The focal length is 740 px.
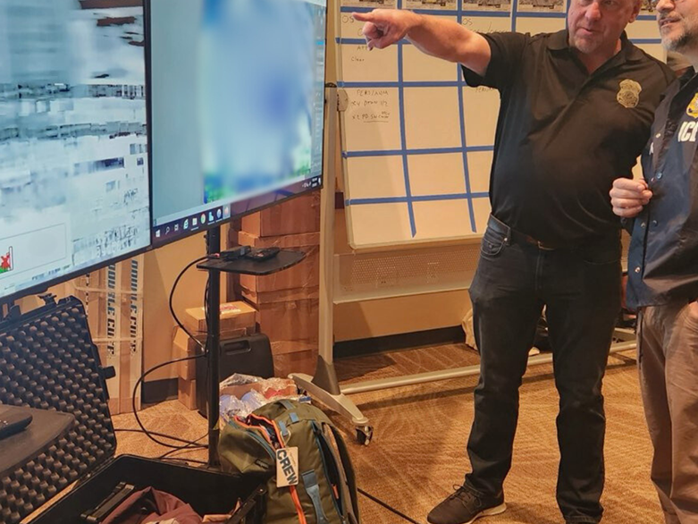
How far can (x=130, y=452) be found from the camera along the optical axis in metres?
2.64

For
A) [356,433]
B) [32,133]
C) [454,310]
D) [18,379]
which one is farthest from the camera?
[454,310]

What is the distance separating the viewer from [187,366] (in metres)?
3.01

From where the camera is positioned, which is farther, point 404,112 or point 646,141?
point 404,112

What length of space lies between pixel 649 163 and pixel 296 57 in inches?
41.3

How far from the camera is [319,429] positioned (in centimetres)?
201

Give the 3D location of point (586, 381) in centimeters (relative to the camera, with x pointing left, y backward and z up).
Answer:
(-66, -206, -33)

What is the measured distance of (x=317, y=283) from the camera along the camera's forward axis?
322 cm

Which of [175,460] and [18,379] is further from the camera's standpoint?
[175,460]

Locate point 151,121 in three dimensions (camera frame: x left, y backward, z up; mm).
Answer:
(435, -1619, 310)

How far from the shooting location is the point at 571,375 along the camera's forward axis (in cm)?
207

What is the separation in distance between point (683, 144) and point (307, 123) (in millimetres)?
1146

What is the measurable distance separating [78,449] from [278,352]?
5.12 ft

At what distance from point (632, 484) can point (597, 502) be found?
44 centimetres

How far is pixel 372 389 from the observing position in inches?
123

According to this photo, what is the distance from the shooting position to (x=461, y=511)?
2.26m

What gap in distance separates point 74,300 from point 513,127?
120 cm

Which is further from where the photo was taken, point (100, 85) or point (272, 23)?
point (272, 23)

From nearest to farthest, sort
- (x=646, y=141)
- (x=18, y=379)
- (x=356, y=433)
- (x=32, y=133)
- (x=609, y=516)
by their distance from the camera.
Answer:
(x=32, y=133) < (x=18, y=379) < (x=646, y=141) < (x=609, y=516) < (x=356, y=433)

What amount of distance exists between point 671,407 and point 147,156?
4.22 ft

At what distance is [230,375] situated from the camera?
2987 millimetres

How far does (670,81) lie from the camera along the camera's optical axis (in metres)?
1.95

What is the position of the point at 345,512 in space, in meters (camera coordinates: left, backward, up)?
(0.01, -2.00, -0.68)
